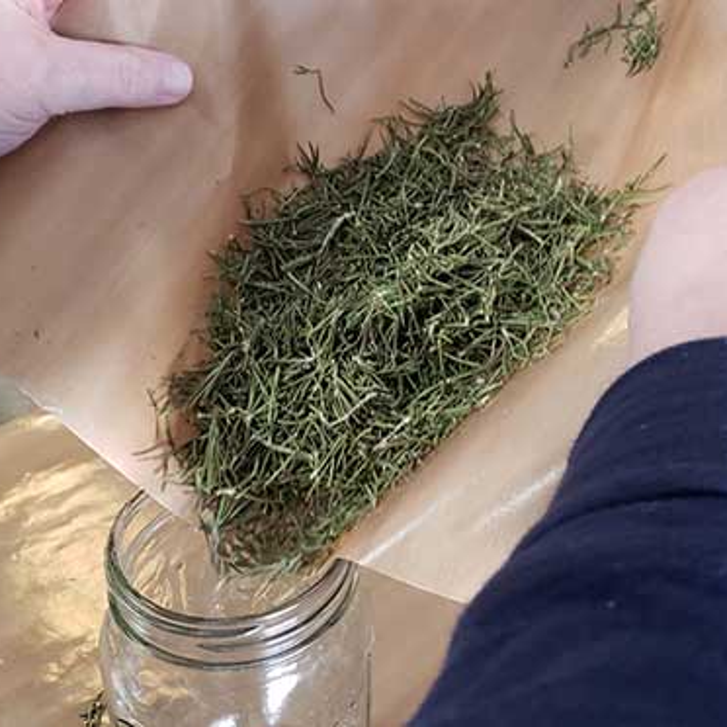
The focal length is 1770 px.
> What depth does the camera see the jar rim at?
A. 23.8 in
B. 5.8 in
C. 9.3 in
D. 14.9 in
A. 23.8 in
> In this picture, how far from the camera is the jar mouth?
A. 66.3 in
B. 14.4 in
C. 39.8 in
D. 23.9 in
D. 23.9 in
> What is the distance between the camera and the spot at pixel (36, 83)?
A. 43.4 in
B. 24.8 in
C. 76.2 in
B. 24.8 in
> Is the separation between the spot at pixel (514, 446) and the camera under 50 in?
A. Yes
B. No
A. Yes
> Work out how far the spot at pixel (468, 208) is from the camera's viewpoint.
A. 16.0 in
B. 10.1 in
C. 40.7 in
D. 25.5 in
D. 25.5 in
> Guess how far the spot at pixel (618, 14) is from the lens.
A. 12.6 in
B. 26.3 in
B. 26.3 in
